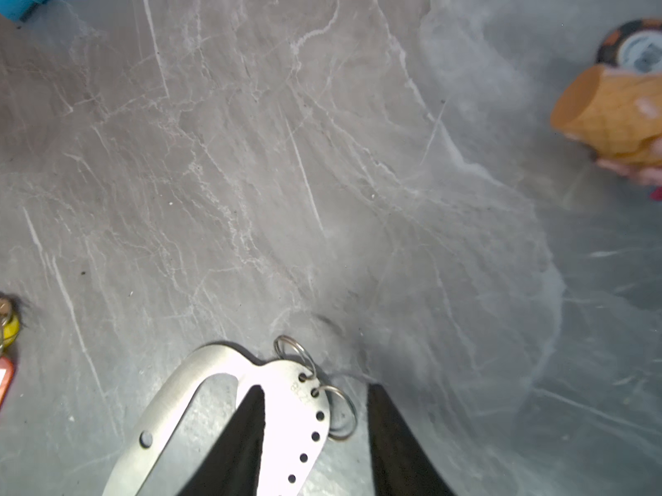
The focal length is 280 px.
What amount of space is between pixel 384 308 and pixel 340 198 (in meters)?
0.058

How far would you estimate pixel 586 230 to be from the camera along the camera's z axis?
0.443 feet

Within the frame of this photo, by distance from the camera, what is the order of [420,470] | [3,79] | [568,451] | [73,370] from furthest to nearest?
[3,79]
[73,370]
[568,451]
[420,470]

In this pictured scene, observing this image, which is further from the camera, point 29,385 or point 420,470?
point 29,385

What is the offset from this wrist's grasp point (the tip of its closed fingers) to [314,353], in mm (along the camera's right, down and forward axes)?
(-2, 1, 44)

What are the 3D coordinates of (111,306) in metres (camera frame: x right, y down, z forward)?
(-0.125, 0.031, 0.153)

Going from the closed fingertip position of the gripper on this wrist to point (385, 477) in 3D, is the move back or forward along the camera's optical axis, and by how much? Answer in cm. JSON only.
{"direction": "back", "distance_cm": 1.7}

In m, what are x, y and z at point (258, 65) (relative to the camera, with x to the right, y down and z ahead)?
(-0.044, -0.102, 0.162)

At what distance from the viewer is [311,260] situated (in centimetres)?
14.5

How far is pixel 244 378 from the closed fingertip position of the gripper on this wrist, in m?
0.060

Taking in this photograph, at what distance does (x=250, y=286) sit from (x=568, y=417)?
15.3 cm

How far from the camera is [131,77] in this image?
0.170m

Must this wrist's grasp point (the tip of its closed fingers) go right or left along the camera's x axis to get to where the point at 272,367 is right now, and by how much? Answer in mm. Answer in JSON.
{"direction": "left", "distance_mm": 23}

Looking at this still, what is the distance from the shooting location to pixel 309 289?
144 millimetres

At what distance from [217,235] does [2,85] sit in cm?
19.8

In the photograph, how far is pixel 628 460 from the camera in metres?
0.124

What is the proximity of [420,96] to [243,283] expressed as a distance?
0.436 feet

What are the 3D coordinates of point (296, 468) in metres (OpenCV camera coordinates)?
(-0.017, 0.097, 0.133)

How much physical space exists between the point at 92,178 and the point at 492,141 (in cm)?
23.1

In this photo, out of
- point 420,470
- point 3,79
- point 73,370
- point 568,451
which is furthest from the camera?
point 3,79

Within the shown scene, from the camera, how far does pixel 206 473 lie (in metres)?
0.060

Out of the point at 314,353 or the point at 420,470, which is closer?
the point at 420,470

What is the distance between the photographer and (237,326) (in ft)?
0.475

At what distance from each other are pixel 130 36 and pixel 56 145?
8.3 centimetres

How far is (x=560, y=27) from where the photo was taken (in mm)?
147

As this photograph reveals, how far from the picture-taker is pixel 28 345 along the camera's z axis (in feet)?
0.508
